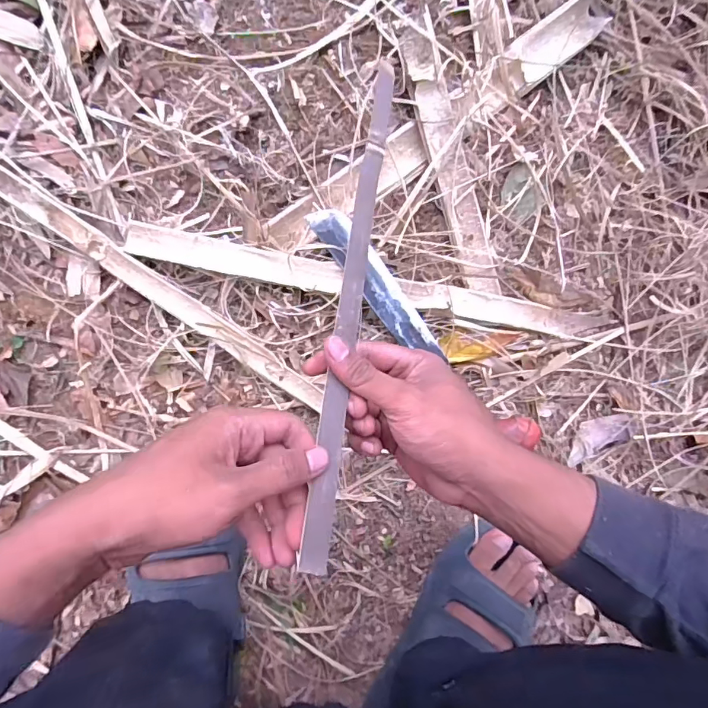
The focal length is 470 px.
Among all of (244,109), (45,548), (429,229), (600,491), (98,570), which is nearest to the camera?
(45,548)

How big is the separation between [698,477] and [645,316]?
215 mm

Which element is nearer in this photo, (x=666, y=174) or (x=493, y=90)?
(x=493, y=90)

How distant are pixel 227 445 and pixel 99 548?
0.073 meters

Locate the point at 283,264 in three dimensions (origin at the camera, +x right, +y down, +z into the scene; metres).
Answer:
(-0.075, -0.094, 0.500)

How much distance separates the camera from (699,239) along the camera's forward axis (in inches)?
20.47

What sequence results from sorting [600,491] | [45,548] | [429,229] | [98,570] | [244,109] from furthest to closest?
1. [429,229]
2. [244,109]
3. [600,491]
4. [98,570]
5. [45,548]

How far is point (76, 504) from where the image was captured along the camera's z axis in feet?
0.718

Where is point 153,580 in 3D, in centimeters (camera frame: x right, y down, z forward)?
(-19.3, 21.8, 45.8)

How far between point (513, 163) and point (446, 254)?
12.4cm

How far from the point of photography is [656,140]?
0.572 metres

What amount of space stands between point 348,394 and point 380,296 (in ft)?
0.745

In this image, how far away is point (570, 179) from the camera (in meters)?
0.547

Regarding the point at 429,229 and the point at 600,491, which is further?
the point at 429,229

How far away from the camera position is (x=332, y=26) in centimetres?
50.2

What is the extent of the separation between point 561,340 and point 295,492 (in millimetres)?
400

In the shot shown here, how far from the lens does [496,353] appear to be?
53.7cm

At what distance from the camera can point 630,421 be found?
1.851 feet

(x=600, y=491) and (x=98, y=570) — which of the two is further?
(x=600, y=491)

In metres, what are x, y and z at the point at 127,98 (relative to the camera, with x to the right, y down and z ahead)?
(-0.233, -0.263, 0.489)

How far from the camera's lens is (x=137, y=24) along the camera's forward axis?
19.26 inches

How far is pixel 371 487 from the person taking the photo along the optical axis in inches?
21.39

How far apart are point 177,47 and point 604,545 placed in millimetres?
574
